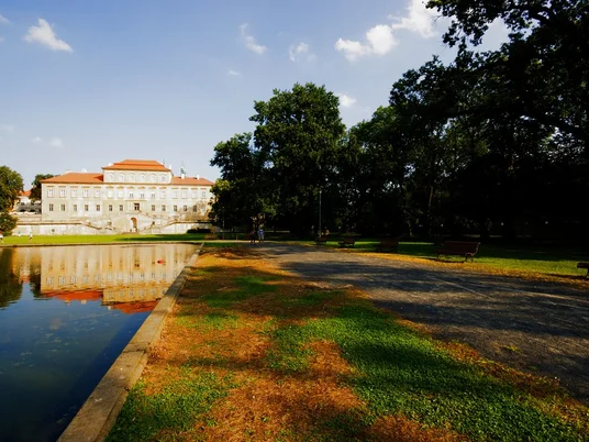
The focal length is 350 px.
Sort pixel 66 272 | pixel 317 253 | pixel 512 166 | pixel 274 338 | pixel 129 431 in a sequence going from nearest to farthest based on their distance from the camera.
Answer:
pixel 129 431, pixel 274 338, pixel 66 272, pixel 317 253, pixel 512 166

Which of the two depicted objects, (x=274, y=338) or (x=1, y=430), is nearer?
(x=1, y=430)

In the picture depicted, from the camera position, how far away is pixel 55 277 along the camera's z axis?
13.4m

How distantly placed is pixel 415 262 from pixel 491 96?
41.8 feet

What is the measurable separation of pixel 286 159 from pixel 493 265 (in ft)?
83.7

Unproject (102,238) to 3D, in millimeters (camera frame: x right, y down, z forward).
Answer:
(-24662, 2172, 43870)

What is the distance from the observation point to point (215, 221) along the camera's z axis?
63494mm

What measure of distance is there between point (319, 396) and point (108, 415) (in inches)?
77.8

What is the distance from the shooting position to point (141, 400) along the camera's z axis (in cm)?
344

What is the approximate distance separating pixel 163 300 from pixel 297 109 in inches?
1397

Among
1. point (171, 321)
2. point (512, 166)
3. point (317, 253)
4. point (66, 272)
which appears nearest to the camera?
point (171, 321)

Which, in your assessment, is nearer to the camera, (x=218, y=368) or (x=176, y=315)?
(x=218, y=368)

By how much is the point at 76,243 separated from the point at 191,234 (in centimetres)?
2691

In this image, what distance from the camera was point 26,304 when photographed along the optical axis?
8988 millimetres

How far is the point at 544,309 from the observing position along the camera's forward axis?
7.27 meters

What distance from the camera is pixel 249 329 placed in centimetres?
575

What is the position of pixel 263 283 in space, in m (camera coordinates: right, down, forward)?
(-0.93, 1.83, 10.27)

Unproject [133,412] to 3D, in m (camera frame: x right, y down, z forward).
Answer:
(-1.52, 1.80, 3.22)

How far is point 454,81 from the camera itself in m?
18.0

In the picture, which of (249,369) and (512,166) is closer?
(249,369)

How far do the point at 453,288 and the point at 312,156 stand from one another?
28962 millimetres

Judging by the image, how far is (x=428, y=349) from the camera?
4838 mm

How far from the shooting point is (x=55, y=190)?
241 ft
